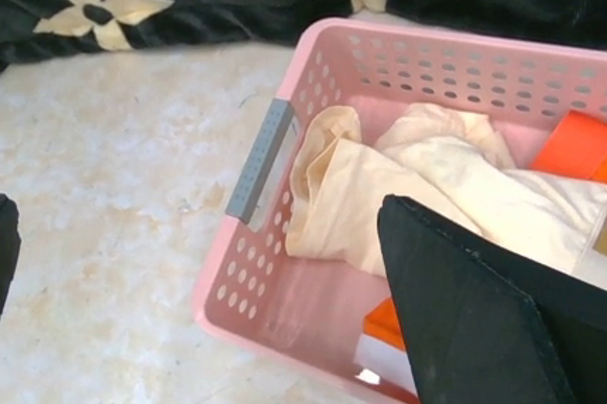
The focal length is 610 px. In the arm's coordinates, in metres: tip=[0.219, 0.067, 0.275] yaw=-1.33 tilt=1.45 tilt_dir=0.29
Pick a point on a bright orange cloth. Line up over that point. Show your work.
Bright orange cloth: at (597, 153)
Going straight down, the gripper lands at: (360, 380)
Gap right in the picture ≈ 0.150 m
Gap up in the picture ≈ 0.108 m
Picture right, in the arm's axes = (cos(yaw), sin(yaw)) = (cos(-1.33), sin(-1.33)) = (0.238, -0.971)
Picture up, in the arm's axes = (-sin(yaw), cos(yaw)) = (0.971, 0.238)
Move = gap right · picture right + gap up · picture up = 0.150 · (0.238, -0.971) + 0.108 · (0.971, 0.238) = (0.141, -0.120) m
Goal = tip + move = (0.219, 0.067) + (0.141, -0.120) = (0.360, -0.053) m
Distance to move = √(0.141² + (-0.120)²) = 0.185 m
Lined up before moving (within 0.02 m)? 0.185 ≥ 0.02, so no
